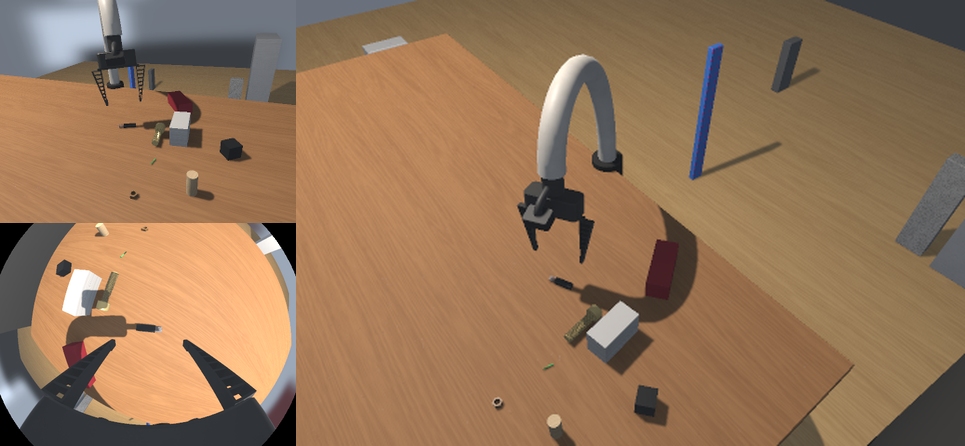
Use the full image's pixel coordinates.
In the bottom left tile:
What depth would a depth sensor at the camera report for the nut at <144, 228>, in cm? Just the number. 16.5
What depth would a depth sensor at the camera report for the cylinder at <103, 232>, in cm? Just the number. 15.4
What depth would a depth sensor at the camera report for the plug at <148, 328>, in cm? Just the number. 21.2
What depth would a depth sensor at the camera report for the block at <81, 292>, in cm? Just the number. 15.6
